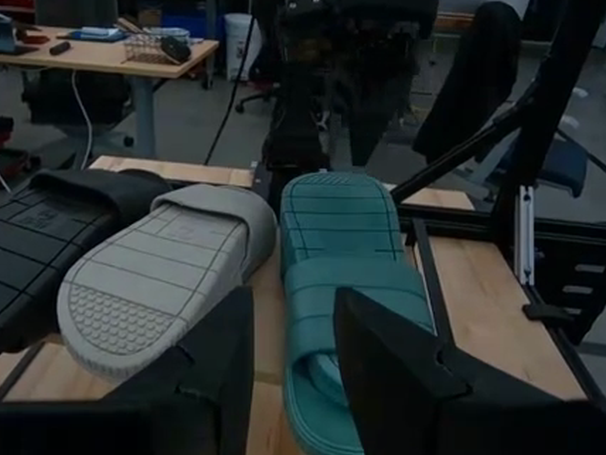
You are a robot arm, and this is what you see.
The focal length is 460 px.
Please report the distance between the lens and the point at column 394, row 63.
336mm
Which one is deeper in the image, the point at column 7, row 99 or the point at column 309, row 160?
The point at column 7, row 99
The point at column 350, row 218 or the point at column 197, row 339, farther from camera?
The point at column 350, row 218
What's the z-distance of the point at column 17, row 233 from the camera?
321mm
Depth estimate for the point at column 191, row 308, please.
288mm
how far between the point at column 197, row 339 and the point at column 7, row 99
4036mm
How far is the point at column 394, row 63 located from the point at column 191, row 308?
222mm
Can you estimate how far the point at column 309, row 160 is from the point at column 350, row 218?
304mm
